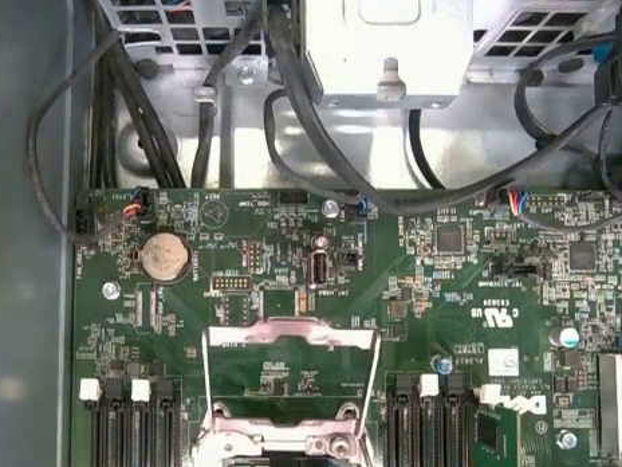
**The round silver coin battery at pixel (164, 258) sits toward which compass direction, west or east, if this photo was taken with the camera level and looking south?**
east

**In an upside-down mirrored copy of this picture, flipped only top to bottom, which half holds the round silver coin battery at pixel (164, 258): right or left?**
left

